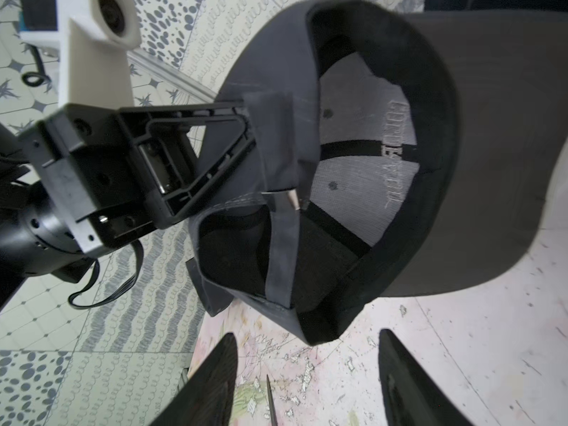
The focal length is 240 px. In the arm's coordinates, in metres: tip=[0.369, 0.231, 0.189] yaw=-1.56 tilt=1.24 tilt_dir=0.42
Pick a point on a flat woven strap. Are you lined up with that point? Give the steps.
Flat woven strap: at (280, 251)
Going straight down, the gripper lands at: (470, 362)
Gap right in the picture ≈ -0.029 m
Gap up in the picture ≈ 0.048 m
Picture right, in the arm's axes = (cos(yaw), sin(yaw)) = (cos(-1.56), sin(-1.56)) = (0.011, -1.000)
Picture up, in the arm's axes = (-sin(yaw), cos(yaw)) = (1.000, 0.011)
Move = gap right · picture right + gap up · picture up = -0.029 · (0.011, -1.000) + 0.048 · (1.000, 0.011) = (0.048, 0.030) m
Goal = tip + move = (0.369, 0.231) + (0.048, 0.030) = (0.417, 0.261) m
Length of the move = √(0.048² + 0.030²) = 0.057 m
Lined up (within 0.02 m)? 0.057 ≥ 0.02, so no
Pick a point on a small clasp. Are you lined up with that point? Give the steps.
Small clasp: at (293, 199)
Going straight down, the gripper lands at: (470, 362)
Gap right in the picture ≈ -0.003 m
Gap up in the picture ≈ 0.064 m
Picture right, in the arm's axes = (cos(yaw), sin(yaw)) = (cos(-1.56), sin(-1.56)) = (0.011, -1.000)
Picture up, in the arm's axes = (-sin(yaw), cos(yaw)) = (1.000, 0.011)
Move = gap right · picture right + gap up · picture up = -0.003 · (0.011, -1.000) + 0.064 · (1.000, 0.011) = (0.064, 0.004) m
Goal = tip + move = (0.369, 0.231) + (0.064, 0.004) = (0.433, 0.235) m
Length of the move = √(0.064² + 0.004²) = 0.064 m
Lined up (within 0.02 m)? 0.064 ≥ 0.02, so no
